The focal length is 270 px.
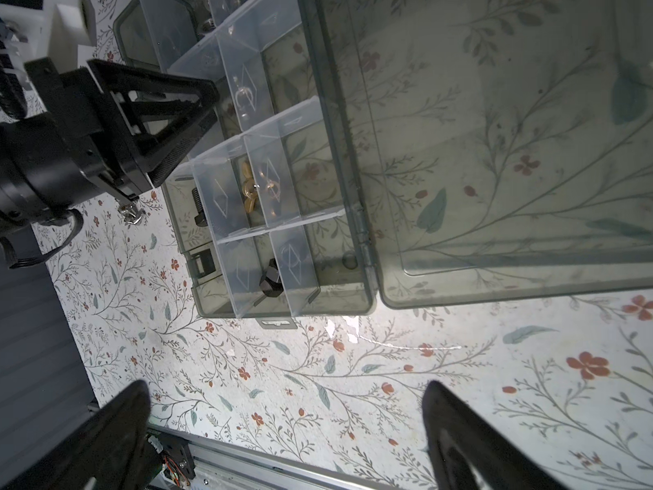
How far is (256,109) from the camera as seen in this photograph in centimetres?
22.3

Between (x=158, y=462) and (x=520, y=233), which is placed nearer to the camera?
(x=520, y=233)

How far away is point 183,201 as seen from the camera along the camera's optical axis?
285mm

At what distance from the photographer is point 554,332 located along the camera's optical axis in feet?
0.71

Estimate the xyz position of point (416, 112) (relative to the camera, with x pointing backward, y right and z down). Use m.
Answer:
(-0.212, 0.064, -0.091)

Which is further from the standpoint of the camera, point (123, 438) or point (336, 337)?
point (336, 337)

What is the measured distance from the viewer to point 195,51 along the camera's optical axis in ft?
0.67

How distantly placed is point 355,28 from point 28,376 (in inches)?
35.08

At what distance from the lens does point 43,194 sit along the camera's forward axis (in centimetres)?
14.8

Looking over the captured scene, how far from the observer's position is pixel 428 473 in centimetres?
28.3

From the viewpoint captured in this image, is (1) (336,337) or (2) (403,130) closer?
(2) (403,130)

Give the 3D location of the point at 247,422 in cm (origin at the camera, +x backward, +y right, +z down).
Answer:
(-37.9, -11.3, 23.3)

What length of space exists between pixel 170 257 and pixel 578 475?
44.5cm

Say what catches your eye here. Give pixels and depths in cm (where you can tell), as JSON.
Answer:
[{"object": "floral-patterned tabletop", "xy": [291, 360], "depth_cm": 31.9}, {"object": "black nut", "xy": [270, 280], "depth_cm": 27.5}, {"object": "black screw", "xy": [199, 207]}]

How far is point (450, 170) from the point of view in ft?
0.70

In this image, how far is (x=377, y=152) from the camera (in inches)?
8.99

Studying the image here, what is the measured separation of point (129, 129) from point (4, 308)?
728 millimetres

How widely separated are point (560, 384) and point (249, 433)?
354mm
